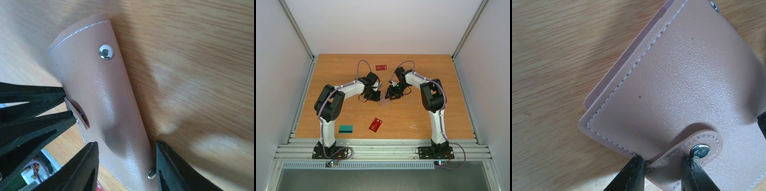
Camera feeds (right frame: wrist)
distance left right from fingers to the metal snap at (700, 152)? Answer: Right by 1.8 centimetres.
